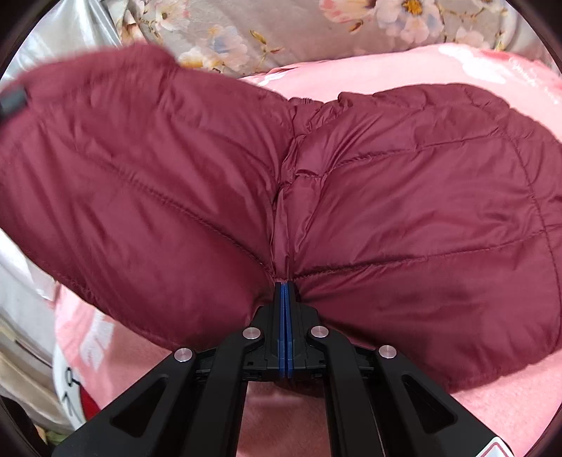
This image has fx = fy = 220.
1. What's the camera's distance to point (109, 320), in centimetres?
About 20.7 centimetres.
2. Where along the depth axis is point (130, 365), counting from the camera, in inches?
About 6.0 inches.
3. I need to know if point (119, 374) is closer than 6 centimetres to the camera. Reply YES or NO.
NO.
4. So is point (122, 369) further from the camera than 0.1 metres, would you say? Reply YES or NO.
YES.
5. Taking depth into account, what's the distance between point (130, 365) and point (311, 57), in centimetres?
About 82.2 centimetres.
